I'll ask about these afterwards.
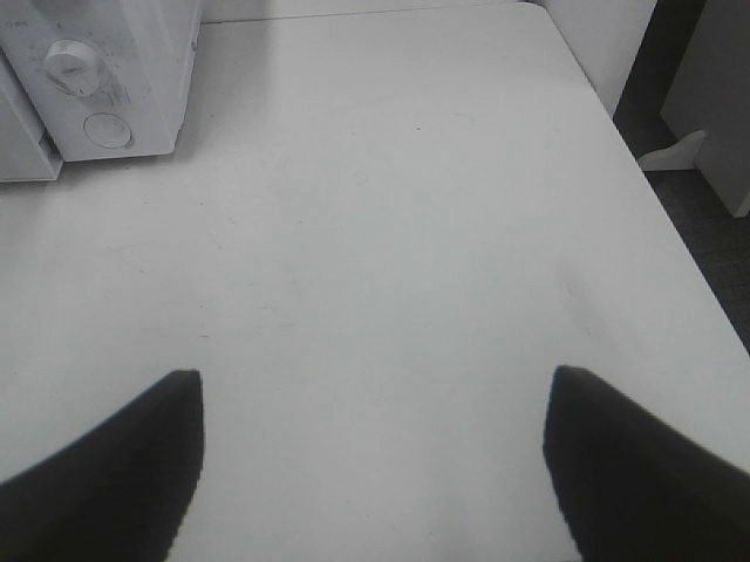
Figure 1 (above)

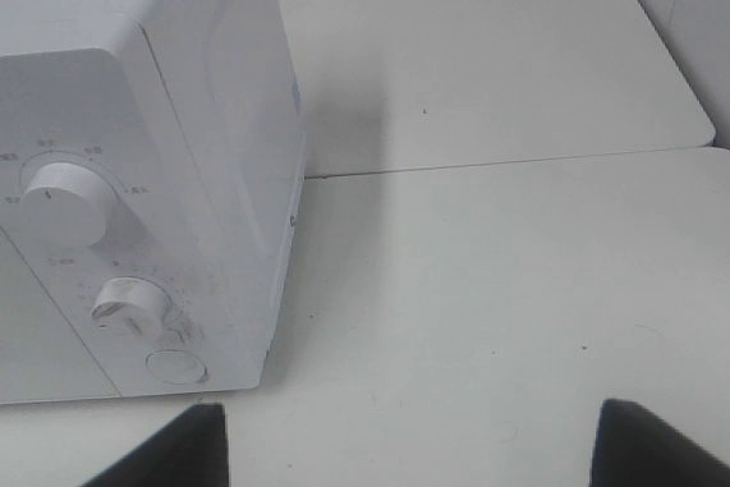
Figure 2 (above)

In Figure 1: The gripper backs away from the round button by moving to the right.
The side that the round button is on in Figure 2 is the left.
